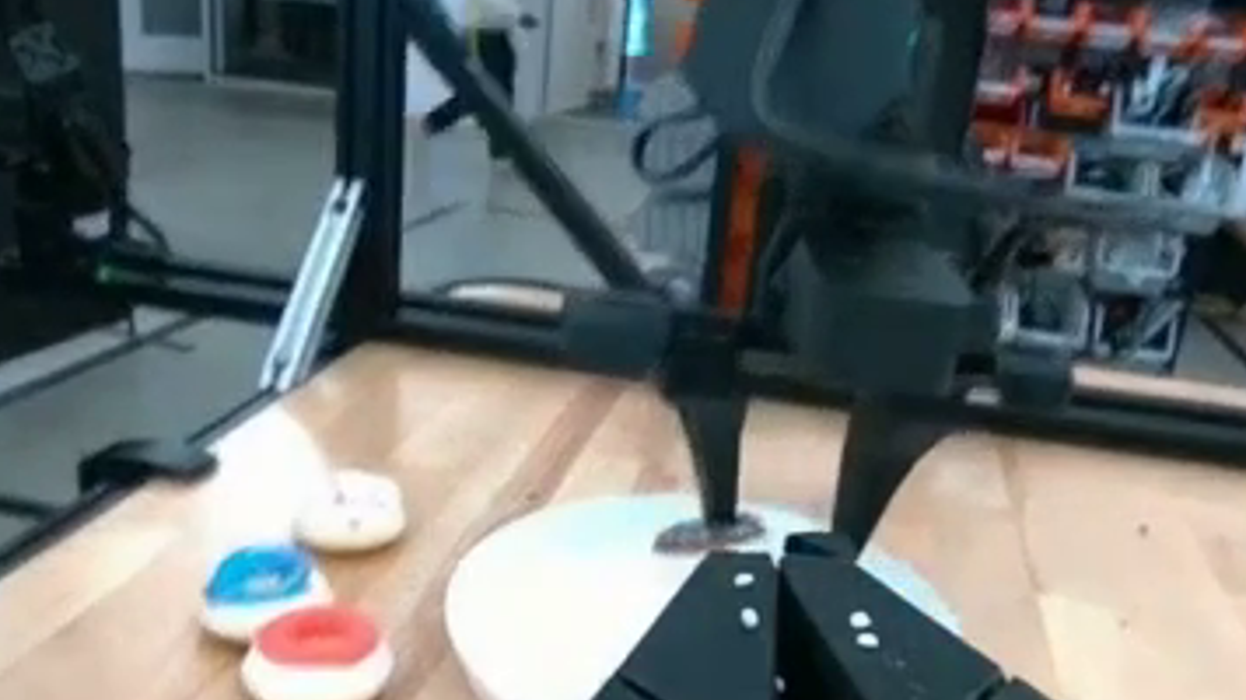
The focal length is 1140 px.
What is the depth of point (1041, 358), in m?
0.40
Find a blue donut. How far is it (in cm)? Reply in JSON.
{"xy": [260, 575], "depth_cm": 43.6}
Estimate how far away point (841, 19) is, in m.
0.30
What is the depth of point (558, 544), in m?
0.48
